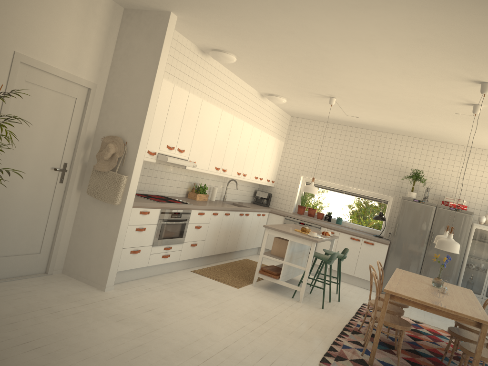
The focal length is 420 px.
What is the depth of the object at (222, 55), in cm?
532.9
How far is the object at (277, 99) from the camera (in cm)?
722.6
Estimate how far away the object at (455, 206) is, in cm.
728.6
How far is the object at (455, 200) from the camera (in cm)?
728.8
